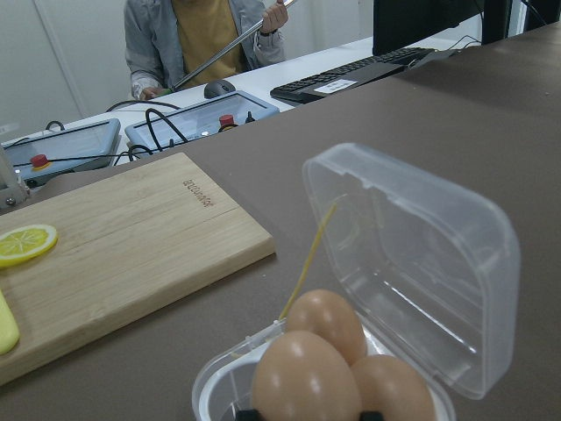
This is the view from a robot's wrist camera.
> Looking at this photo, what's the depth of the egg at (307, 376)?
143 mm
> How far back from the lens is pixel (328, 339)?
199 mm
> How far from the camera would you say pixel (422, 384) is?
170 mm
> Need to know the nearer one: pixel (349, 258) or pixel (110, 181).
pixel (349, 258)
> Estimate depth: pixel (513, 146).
439 mm
